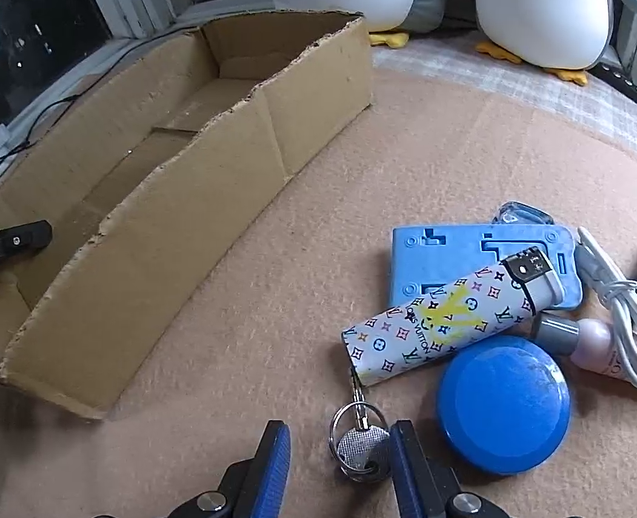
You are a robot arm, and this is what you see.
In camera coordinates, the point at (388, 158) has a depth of 0.204 metres.
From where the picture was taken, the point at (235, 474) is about 0.082 metres away.
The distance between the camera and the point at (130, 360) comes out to 0.143 metres.
